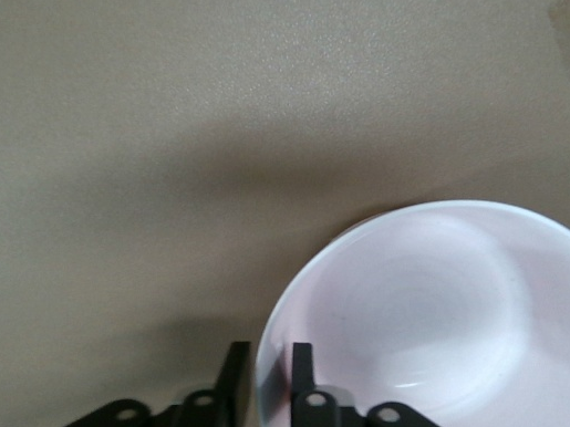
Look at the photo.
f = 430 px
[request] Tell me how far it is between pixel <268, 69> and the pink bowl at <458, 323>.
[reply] Around 12.0 cm.
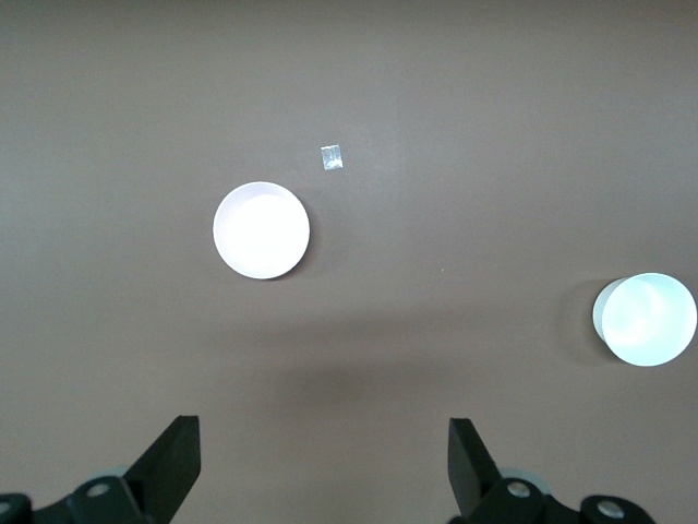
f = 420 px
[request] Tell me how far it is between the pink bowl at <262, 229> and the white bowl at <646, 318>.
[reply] Around 52.8 cm.
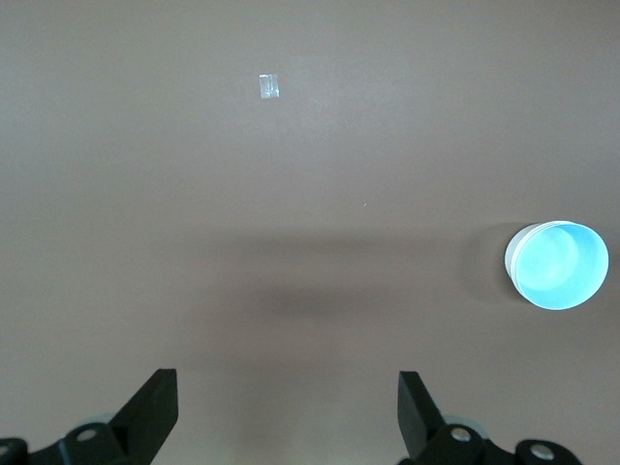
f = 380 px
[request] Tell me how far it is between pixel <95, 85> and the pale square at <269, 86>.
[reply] Around 24.1 cm.
